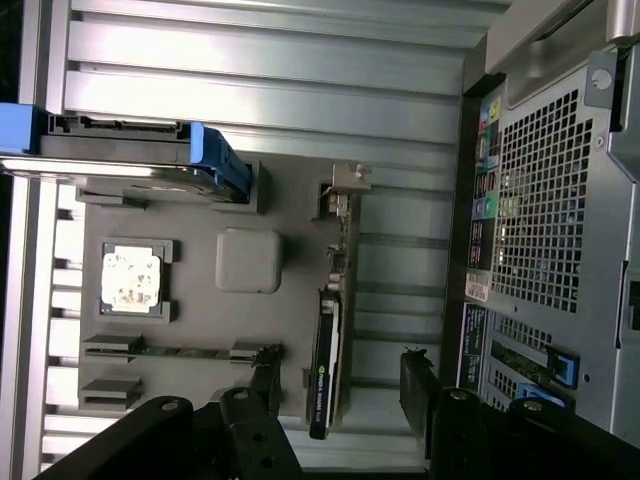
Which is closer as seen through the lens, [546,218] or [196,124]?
[196,124]

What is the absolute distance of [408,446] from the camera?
328 millimetres

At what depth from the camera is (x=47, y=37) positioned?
1.031 feet

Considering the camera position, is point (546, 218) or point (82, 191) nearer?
point (546, 218)

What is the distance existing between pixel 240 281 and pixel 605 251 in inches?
6.25

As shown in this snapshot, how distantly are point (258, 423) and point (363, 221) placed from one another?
24.6 cm

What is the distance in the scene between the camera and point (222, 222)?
31.5 cm

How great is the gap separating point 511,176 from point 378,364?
17.8 centimetres

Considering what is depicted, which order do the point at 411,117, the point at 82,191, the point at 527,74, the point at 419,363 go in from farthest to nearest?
the point at 411,117
the point at 82,191
the point at 527,74
the point at 419,363

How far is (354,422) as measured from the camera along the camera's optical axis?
32.8 centimetres

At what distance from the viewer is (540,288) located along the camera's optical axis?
213 mm

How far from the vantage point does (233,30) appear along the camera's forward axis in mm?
316

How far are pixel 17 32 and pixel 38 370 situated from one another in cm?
27.7

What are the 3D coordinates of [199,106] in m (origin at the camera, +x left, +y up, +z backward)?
(0.097, 0.112, -0.317)

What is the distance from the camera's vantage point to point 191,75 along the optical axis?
31.7 cm

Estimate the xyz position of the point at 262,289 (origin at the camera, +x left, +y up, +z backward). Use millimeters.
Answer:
(25, -20, -177)

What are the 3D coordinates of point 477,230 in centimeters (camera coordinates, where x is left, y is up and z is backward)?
(-12.0, 1.1, -29.6)

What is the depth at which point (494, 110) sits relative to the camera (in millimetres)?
283

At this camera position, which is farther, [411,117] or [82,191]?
[411,117]

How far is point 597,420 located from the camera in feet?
0.541

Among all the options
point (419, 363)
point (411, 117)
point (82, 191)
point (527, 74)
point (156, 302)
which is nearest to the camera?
point (419, 363)

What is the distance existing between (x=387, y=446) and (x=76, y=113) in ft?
1.233

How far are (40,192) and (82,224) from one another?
4.4 cm
